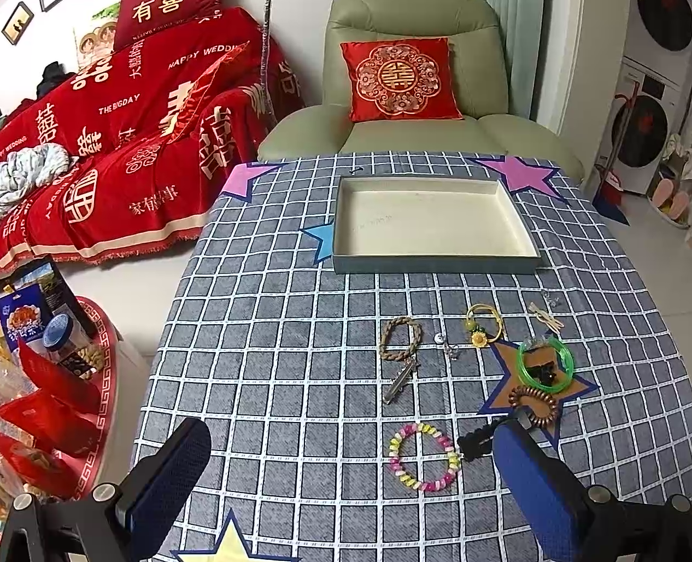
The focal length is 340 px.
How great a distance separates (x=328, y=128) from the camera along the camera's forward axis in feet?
3.294

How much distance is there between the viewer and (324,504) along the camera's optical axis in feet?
0.857

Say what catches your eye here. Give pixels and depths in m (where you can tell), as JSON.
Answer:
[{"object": "table", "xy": [259, 366], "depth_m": 0.368}, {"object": "silver clip", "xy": [401, 382], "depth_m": 0.336}, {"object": "beaded bracelet", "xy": [423, 459]}, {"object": "braided bracelet", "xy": [401, 339]}]

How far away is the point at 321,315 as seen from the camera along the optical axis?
0.413 metres

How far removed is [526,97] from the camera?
1.187 meters

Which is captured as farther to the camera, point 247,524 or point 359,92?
point 359,92

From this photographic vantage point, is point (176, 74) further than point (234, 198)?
Yes

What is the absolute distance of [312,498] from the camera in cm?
26.6

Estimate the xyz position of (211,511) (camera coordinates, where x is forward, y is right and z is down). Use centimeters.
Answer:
(25.5, -13.6, 22.2)

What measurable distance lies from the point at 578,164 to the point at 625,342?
70.0 centimetres

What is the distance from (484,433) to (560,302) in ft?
0.754

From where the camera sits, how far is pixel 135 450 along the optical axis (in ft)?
0.973

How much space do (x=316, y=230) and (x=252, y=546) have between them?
0.436 metres

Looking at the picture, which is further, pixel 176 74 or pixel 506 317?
pixel 176 74

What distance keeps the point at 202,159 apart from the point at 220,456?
102.0 centimetres

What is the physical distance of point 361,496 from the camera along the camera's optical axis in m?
0.265

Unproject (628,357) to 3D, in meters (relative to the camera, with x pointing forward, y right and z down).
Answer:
(0.327, 0.381, 0.088)

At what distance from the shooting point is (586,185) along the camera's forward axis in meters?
1.381
